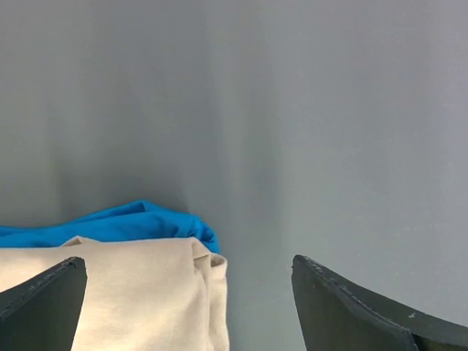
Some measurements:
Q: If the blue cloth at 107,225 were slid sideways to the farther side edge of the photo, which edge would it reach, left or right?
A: right
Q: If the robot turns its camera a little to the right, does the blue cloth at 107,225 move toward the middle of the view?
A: no
